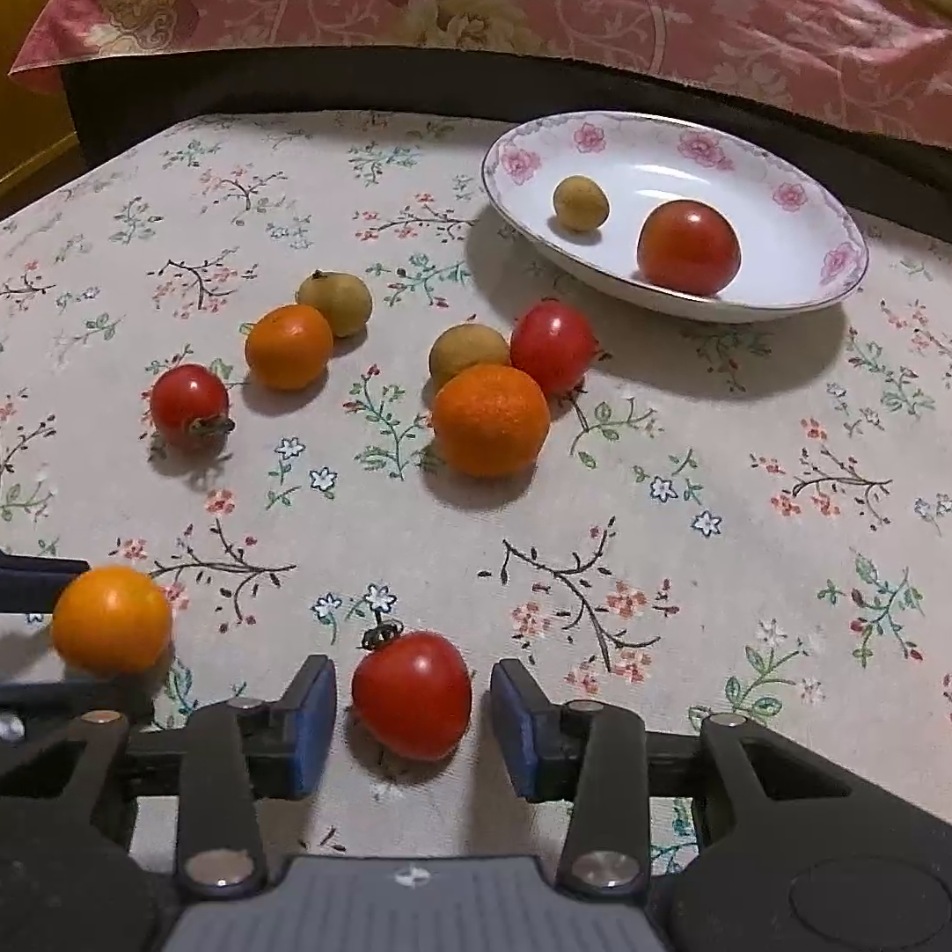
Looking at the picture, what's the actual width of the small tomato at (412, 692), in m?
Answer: 0.026 m, roughly.
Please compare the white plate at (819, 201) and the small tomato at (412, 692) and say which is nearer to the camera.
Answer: The small tomato, by the look of it.
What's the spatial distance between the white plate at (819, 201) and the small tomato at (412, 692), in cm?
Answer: approx 29.5 cm
